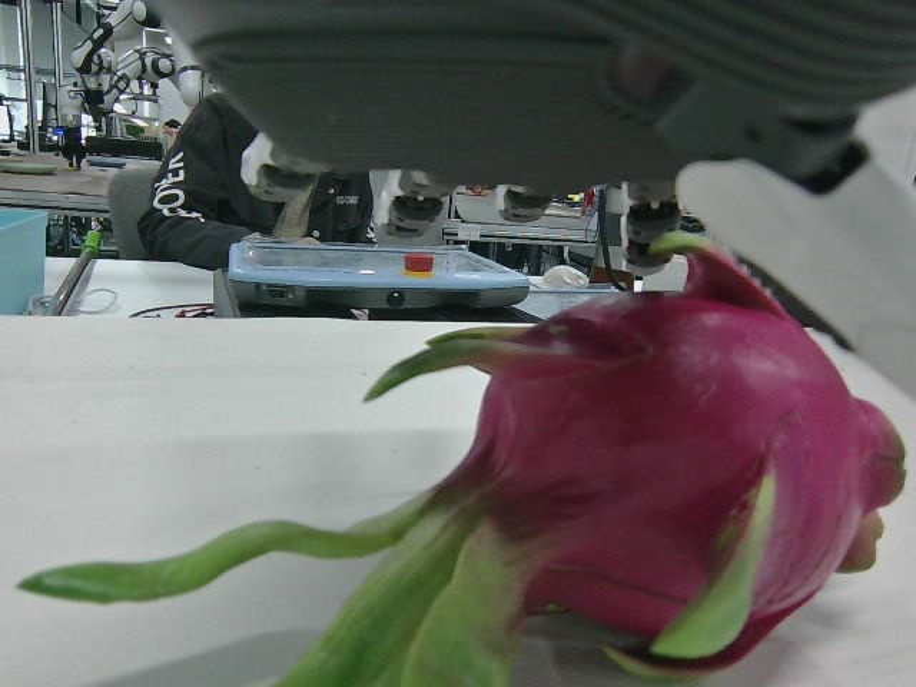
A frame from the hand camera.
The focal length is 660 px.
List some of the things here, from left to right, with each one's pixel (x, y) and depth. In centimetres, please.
1. light blue box: [22, 232]; 71.5 cm
2. gray chair: [129, 192]; 150.3 cm
3. pink dragon fruit: [681, 474]; 15.2 cm

